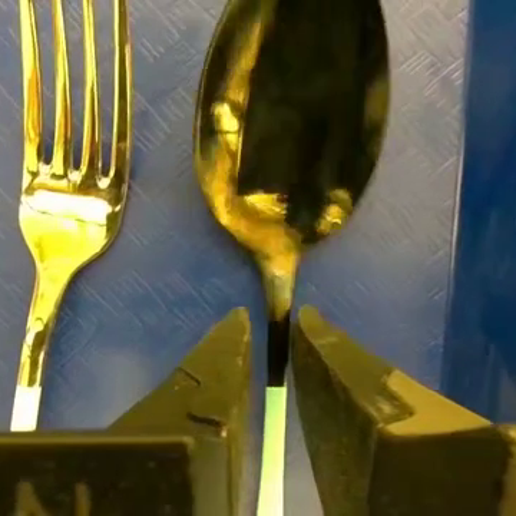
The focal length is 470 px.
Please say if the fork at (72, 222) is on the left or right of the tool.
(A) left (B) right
A
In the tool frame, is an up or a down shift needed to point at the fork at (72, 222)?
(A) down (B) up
B
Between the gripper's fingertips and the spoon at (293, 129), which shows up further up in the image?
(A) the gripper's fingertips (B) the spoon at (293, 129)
B
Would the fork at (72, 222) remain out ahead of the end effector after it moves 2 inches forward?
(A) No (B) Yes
A
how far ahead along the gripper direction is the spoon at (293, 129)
1.8 centimeters
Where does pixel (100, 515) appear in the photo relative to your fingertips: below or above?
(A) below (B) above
A
